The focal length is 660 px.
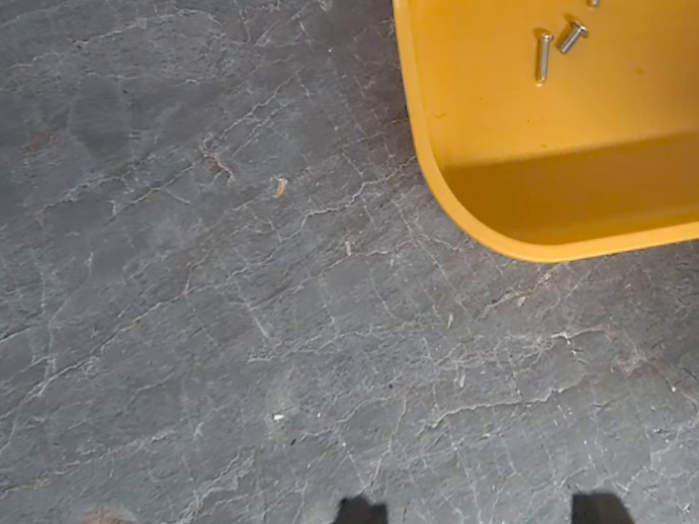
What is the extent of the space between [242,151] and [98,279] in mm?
76

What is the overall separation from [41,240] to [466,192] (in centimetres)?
17.9

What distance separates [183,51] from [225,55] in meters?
0.02

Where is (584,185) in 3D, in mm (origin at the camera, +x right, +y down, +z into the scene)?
(111, -34, 295)

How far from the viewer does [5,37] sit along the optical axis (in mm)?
311

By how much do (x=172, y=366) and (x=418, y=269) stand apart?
0.11 meters

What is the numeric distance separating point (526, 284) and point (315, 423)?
4.17 inches

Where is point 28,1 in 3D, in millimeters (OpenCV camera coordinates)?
(-140, -110, 312)

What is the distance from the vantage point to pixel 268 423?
0.962 ft

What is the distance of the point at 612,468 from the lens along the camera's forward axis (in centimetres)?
28.7

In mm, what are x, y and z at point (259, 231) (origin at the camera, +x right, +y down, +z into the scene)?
(-36, -14, 300)

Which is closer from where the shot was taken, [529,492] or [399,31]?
[399,31]

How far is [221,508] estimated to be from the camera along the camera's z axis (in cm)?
29.1

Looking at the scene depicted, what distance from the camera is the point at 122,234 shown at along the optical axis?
30.2 cm

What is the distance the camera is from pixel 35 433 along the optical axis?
0.970ft

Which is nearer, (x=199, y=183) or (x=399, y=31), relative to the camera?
(x=399, y=31)

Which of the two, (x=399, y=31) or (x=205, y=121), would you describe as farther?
(x=205, y=121)

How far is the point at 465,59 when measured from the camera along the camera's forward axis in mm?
301

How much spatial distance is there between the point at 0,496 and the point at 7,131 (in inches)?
5.36

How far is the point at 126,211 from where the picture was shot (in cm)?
30.3

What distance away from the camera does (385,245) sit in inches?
11.75
